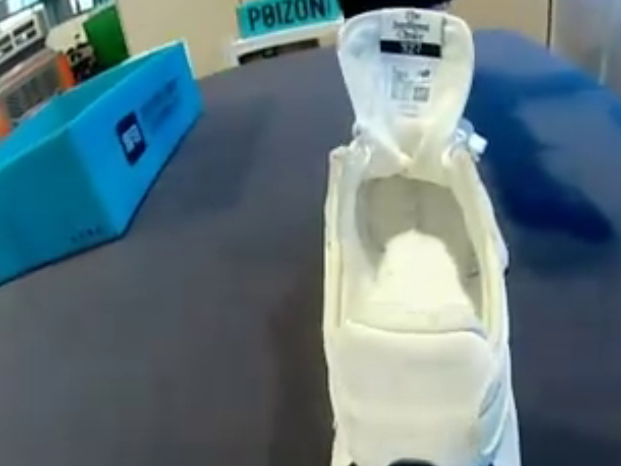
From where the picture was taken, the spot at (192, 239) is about 40.0 centimetres away.
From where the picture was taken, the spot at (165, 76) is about 59.4 centimetres away.
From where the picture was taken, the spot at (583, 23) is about 167.7 centimetres away.
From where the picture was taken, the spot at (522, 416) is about 18.6 centimetres away.
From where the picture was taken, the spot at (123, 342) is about 31.6 centimetres away.
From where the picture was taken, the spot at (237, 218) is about 40.7 centimetres away.
